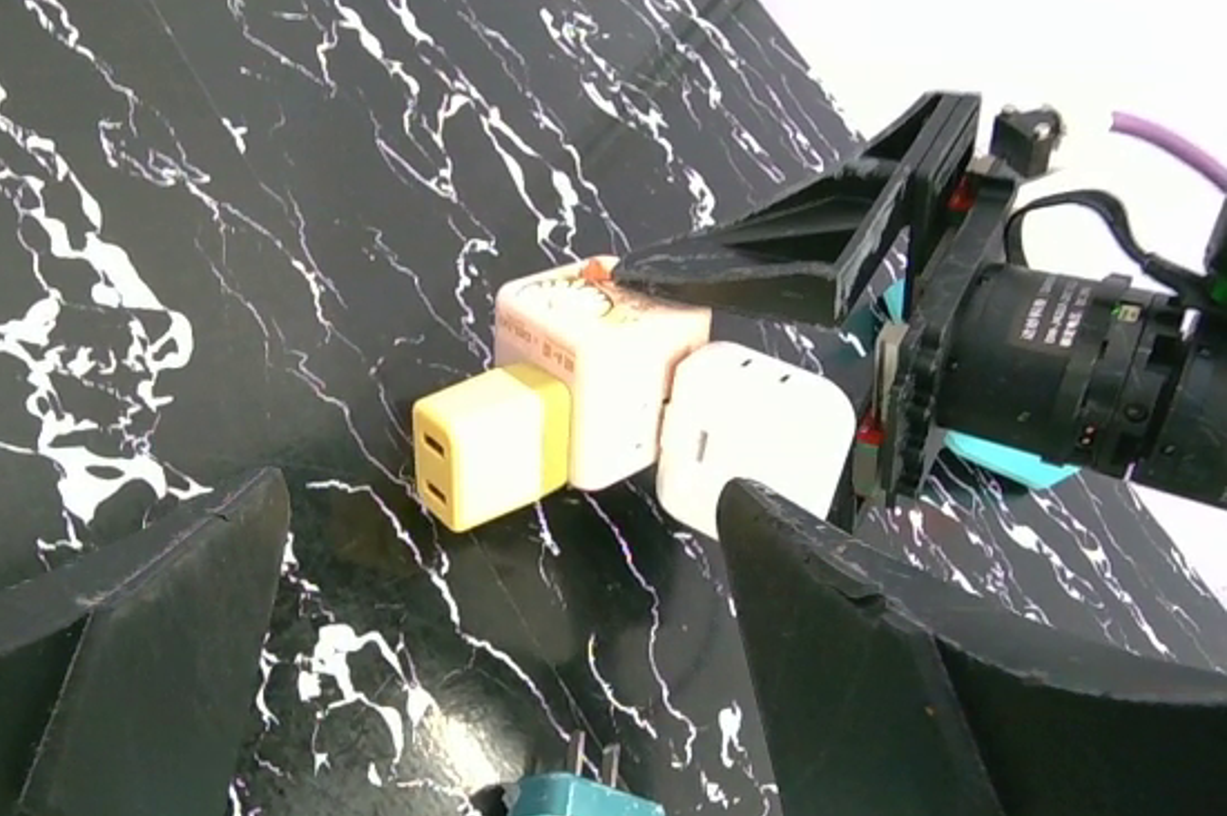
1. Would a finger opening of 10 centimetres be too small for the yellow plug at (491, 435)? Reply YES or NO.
NO.
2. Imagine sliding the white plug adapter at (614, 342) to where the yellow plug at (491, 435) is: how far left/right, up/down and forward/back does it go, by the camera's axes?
3.7 centimetres to the left, 2.8 centimetres down and 0.7 centimetres back.
